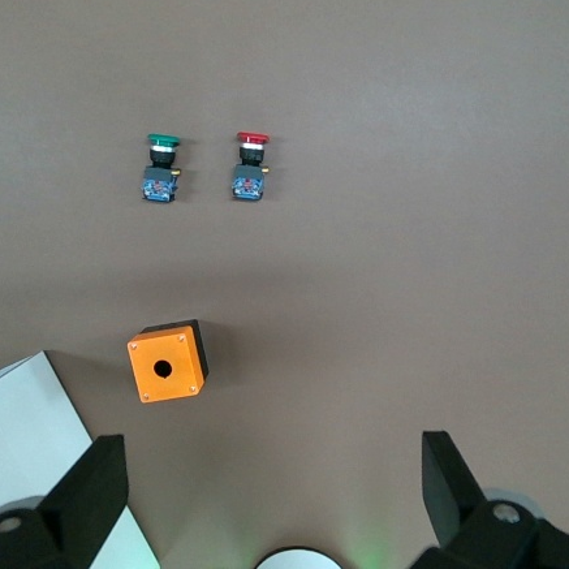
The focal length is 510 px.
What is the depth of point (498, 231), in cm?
62.4
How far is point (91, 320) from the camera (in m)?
0.652
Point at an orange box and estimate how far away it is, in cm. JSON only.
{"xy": [167, 354], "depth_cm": 59.3}
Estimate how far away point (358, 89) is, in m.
0.600
